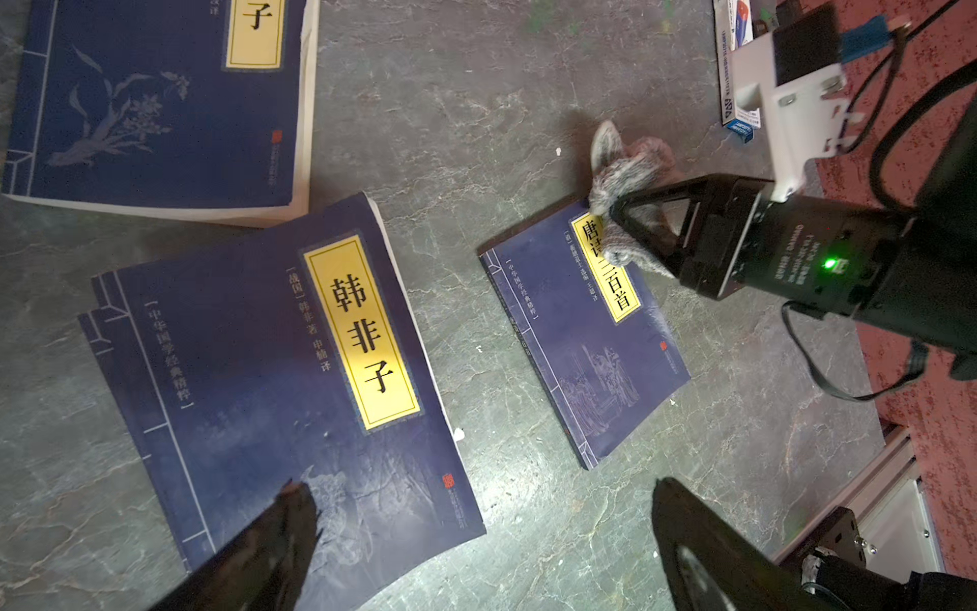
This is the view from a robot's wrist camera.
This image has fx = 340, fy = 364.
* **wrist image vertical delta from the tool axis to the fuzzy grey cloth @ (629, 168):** 2.1in up.
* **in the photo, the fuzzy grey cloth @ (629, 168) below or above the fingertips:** Above.
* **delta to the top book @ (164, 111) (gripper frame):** 6.8in to the left, 3.6in up, 5.8in forward.
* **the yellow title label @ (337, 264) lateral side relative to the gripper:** Left.
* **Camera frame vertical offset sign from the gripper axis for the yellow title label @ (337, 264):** Up.
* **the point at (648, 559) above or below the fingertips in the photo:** Below.
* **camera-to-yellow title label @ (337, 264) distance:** 6.7in.
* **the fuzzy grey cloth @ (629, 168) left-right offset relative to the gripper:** 4.7in to the right.
